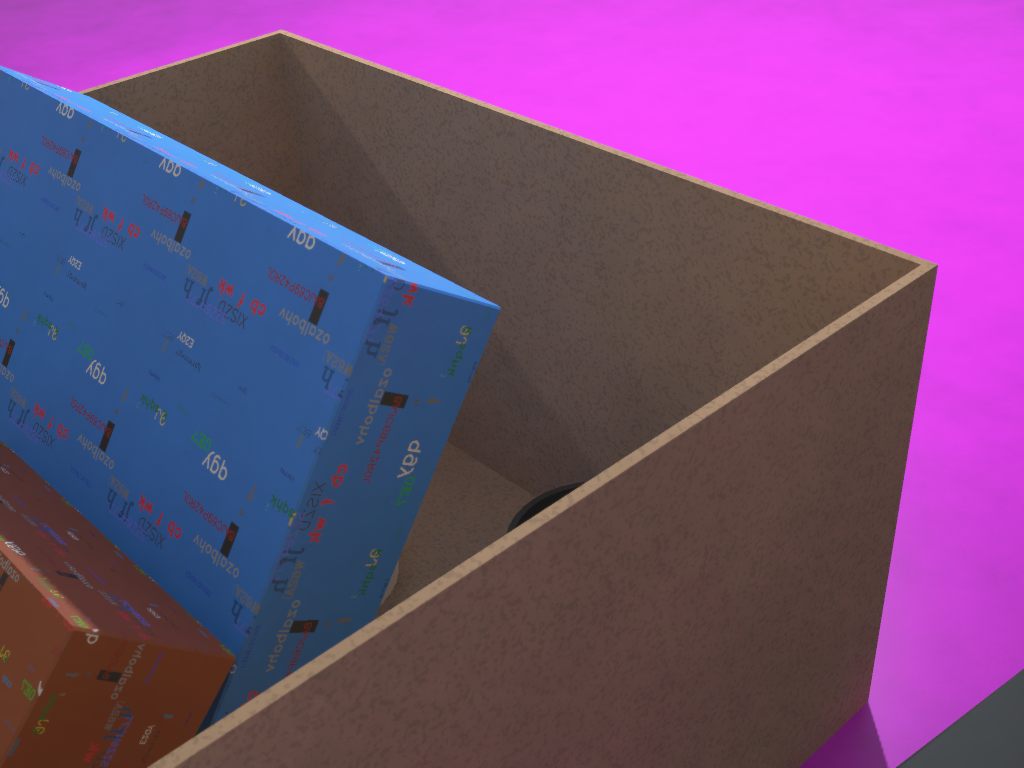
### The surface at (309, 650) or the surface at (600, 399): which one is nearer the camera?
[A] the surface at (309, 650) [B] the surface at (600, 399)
A

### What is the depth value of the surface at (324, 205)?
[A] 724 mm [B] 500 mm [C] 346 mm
A

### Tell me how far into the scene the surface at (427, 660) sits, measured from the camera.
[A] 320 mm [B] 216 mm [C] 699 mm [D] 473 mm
A

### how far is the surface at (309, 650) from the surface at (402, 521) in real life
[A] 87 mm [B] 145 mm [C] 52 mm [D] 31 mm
C

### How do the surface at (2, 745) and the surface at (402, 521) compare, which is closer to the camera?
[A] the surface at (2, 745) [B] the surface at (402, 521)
A

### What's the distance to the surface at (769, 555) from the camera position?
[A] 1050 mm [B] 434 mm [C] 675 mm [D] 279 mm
B

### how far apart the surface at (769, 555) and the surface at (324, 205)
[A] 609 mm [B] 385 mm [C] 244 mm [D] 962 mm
B

